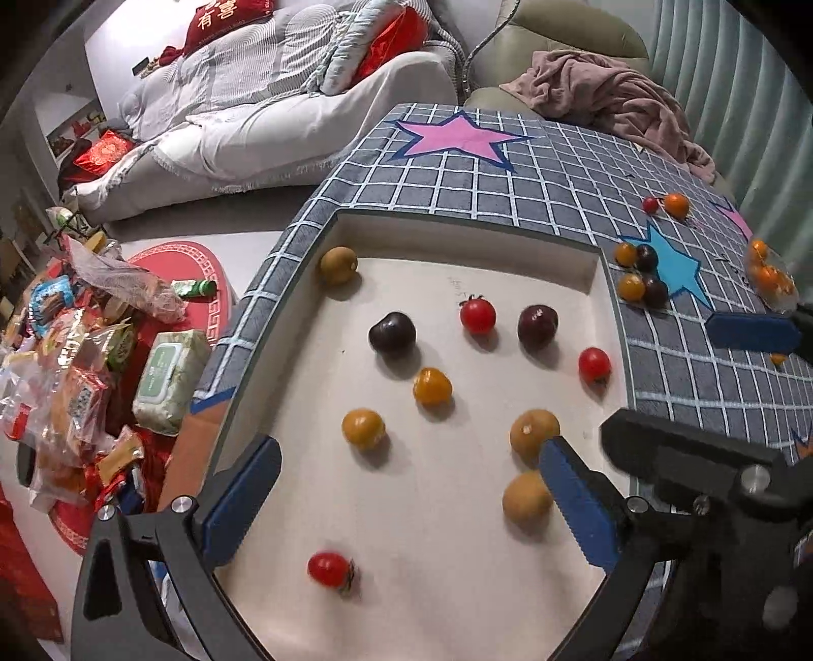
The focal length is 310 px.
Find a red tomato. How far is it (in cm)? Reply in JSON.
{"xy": [478, 315], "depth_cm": 18.4}
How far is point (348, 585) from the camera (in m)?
0.118
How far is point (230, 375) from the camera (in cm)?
18.4
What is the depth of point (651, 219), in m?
0.280
